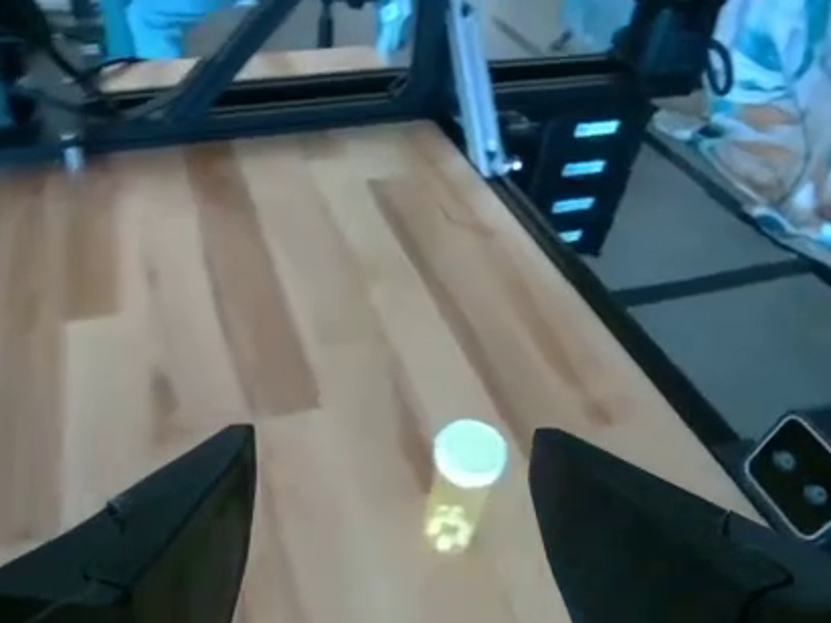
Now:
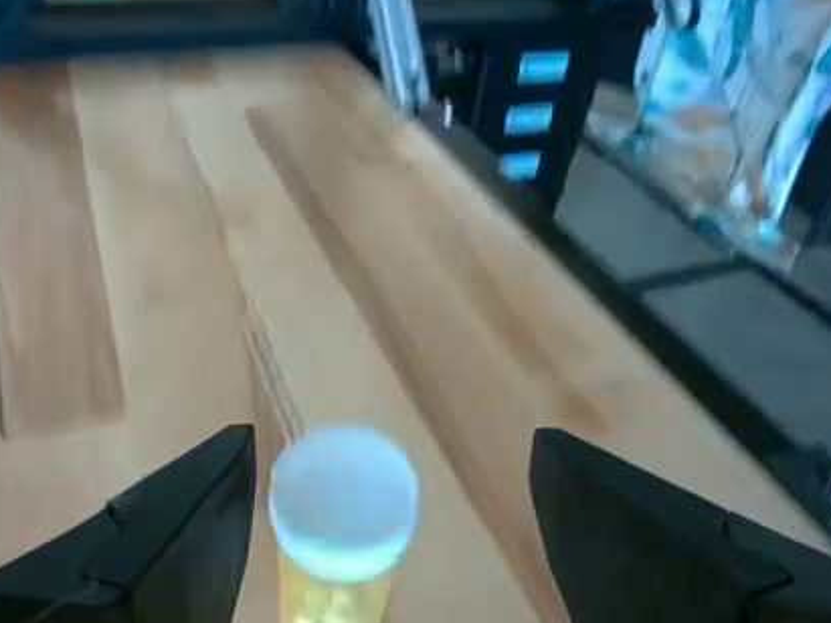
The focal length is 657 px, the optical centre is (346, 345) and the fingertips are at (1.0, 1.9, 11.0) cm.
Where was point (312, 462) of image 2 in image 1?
[458, 436]
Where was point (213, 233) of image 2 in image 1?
[356, 283]
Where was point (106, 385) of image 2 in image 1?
[308, 387]
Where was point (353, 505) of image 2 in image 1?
[477, 456]
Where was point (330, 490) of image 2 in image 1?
[466, 449]
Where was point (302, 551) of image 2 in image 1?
[453, 475]
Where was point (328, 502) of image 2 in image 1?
[465, 454]
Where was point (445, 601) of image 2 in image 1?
[513, 517]
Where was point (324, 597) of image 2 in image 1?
[448, 508]
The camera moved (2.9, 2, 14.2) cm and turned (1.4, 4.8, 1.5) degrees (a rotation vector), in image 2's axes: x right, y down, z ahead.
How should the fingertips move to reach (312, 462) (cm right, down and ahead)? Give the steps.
Same point in image 1: (458, 436)
Lens distortion: small
With the camera's turn undone = (458, 436) rotated by (-1.4, -4.8, -1.5) degrees = (405, 449)
Shift in x = 405 − 312 = 93 px
Pixels from centre = 405 − 346 = 59 px
Depth = (focal length × move right − pixels from centre × move ahead) ÷ shift = (657 × 2.9 − 59 × 14.2) ÷ 93 = (1905.3 − 837.8) ÷ 93 = 1067.5 ÷ 93 = 11.5 cm
Right of the camera = (x − centre x) × depth ÷ focal length = (312 − 346) × 11.5 ÷ 657 = -0.6 cm
Down from the camera = (y − centre y) × depth ÷ focal length = (462 − 345) × 11.5 ÷ 657 = 2.0 cm
Offset = (right, down, depth) − fingertips = (-0.6, 2.0, 11.5) − (1.0, 1.9, 11.0) = (-1.6, 0.1, 0.5) cm
Between the fingers? yes
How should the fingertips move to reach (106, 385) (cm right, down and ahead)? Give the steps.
Same point in image 1: (308, 387)
Lens distortion: small
With the camera's turn undone = (308, 387) rotated by (-1.4, -4.8, -1.5) degrees = (254, 405)
Shift in x = 254 − 106 = 148 px
Pixels from centre = 254 − 346 = -92 px
Depth = (focal length × move right − pixels from centre × move ahead) ÷ shift = (657 × 2.9 − (-92) × 14.2) ÷ 148 = (1905.3 − (-1306.4)) ÷ 148 = 3211.7 ÷ 148 = 21.7 cm
Right of the camera = (x − centre x) × depth ÷ focal length = (106 − 346) × 21.7 ÷ 657 = -7.9 cm
Down from the camera = (y − centre y) × depth ÷ focal length = (385 − 345) × 21.7 ÷ 657 = 1.3 cm
Offset = (right, down, depth) − fingertips = (-7.9, 1.3, 21.7) − (1.0, 1.9, 11.0) = (-8.9, -0.6, 10.7) cm
Between the fingers? no
